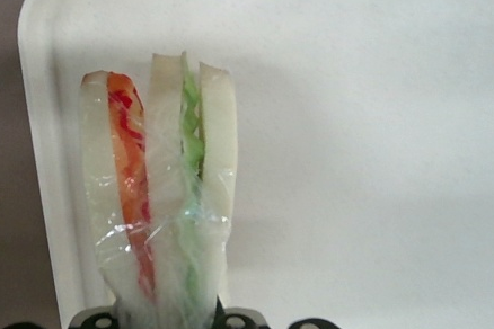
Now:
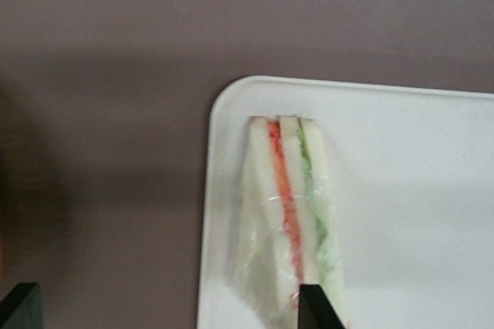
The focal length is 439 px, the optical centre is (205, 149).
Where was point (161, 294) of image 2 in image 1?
out of view
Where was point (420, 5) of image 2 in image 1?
out of view
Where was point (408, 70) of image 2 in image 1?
out of view
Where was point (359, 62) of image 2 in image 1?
out of view
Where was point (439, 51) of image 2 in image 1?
out of view
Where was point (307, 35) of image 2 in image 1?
out of view
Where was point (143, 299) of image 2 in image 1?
out of view
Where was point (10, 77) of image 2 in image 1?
out of view
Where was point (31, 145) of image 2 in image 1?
out of view
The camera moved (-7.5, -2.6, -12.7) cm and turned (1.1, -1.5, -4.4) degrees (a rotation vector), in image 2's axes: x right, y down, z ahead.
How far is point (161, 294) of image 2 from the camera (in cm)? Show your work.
In image 1: out of view, so can't triangulate
Estimated depth ≈ 37.9 cm
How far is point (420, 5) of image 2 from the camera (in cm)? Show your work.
In image 1: out of view, so can't triangulate
Estimated depth ≈ 28.9 cm
